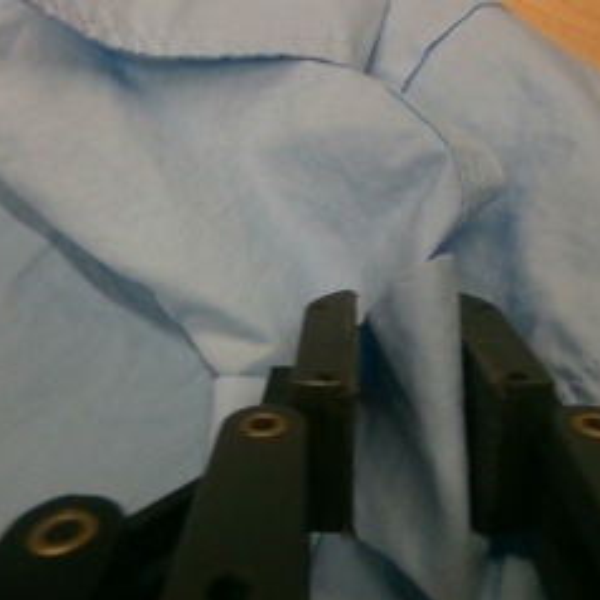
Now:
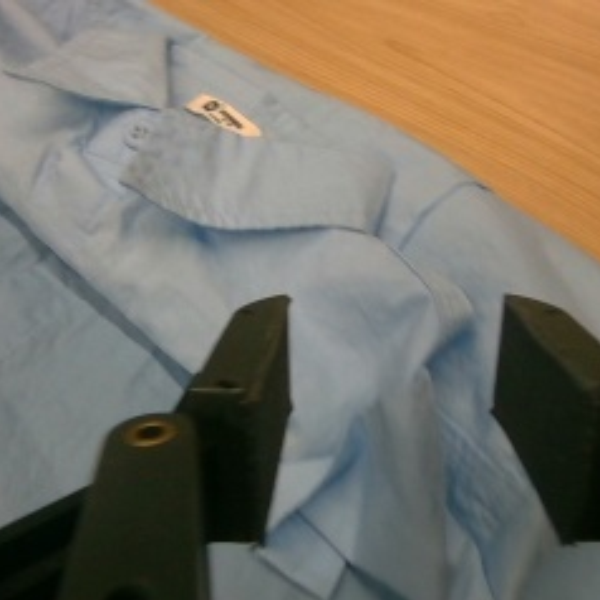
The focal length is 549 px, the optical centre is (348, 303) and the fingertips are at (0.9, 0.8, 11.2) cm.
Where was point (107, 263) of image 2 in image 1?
out of view
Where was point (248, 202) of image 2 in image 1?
[182, 22]
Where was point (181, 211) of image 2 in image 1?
[81, 27]
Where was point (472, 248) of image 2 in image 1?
[502, 88]
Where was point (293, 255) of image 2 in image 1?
[251, 100]
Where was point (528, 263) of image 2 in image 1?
[578, 109]
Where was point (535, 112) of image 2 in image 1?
out of view
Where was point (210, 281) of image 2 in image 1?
[132, 131]
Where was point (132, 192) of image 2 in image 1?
[13, 3]
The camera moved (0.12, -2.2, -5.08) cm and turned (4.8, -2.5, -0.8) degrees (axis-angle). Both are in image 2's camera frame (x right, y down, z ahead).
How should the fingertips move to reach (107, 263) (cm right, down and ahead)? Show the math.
Same point in image 1: out of view, so can't triangulate
Estimated depth ~ 18.7 cm
Right of the camera = (x - centre x) * depth / focal length = (107 - 348) * 18.7 / 549 = -8.2 cm
Down from the camera = (y - centre y) * depth / focal length = (263 - 303) * 18.7 / 549 = -1.4 cm
Offset = (right, down, depth) - fingertips = (-8.2, -1.4, 18.7) - (0.9, 0.8, 11.2) = (-9.1, -2.2, 7.5) cm
Would closing now pinch that exact spot? no
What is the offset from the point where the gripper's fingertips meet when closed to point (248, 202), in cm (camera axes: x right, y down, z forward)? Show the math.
Same point in image 1: (182, 22)
Lens distortion: small
With the camera's turn undone = (182, 22) rotated by (-4.8, 2.5, 0.8) degrees = (217, 79)
Shift in y = 79 - 202 = -123 px
Pixels from centre = 79 - 303 = -224 px
Depth = (focal length * move down - pixels from centre * move ahead) / shift = (549 * (-2.2) - (-224) * (-5.08)) / (-123) = (-1207.8 - 1137.92) / (-123) = -2345.72 / (-123) = 19.1 cm
Right of the camera = (x - centre x) * depth / focal length = (248 - 348) * 19.1 / 549 = -3.5 cm
Down from the camera = (y - centre y) * depth / focal length = (202 - 303) * 19.1 / 549 = -3.5 cm
Offset = (right, down, depth) - fingertips = (-3.5, -3.5, 19.1) - (0.9, 0.8, 11.2) = (-4.4, -4.3, 7.9) cm
Would closing now pinch that exact spot? no
